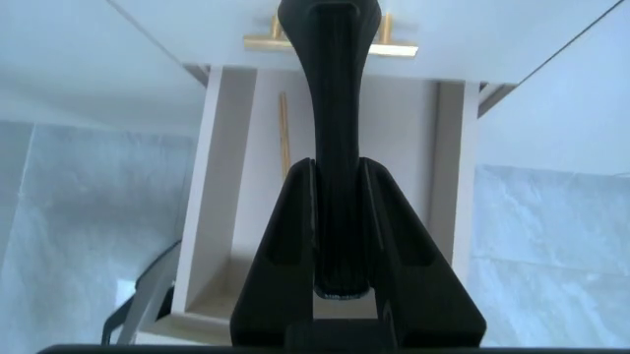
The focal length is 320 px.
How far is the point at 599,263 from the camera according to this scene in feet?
2.801

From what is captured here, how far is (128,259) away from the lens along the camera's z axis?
100.0 centimetres

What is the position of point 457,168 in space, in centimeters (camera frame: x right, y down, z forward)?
(17.4, -1.1, 38.9)

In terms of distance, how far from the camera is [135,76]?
1.361 feet

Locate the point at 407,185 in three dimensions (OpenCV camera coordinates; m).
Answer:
(0.153, 0.013, 0.531)

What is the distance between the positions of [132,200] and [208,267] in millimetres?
701

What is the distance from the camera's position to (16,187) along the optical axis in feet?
3.365

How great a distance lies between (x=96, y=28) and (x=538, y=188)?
101.4 centimetres

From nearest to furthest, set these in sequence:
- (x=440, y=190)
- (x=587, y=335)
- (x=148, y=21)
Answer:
1. (x=148, y=21)
2. (x=440, y=190)
3. (x=587, y=335)

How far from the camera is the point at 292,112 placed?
573 mm

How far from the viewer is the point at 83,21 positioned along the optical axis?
0.942ft

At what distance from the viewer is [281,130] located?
0.572 meters

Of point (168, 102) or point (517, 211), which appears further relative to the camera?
point (517, 211)

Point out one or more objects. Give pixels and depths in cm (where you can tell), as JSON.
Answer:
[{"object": "thin pale stick", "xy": [283, 133], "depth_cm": 57.0}, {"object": "slim black utensil", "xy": [330, 88]}, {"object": "open drawer", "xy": [221, 197], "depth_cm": 49.4}]

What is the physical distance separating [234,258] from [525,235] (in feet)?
2.576

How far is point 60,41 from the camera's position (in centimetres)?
33.4

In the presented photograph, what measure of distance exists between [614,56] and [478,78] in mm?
105

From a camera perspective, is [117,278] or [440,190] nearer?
[440,190]
